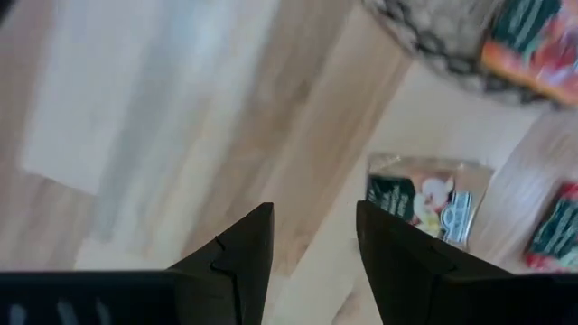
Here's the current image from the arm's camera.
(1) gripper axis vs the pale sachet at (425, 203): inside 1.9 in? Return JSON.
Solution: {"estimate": false}
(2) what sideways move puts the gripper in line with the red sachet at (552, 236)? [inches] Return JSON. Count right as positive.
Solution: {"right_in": 7.2}
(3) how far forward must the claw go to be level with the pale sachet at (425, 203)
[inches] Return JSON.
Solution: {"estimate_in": 3.2}
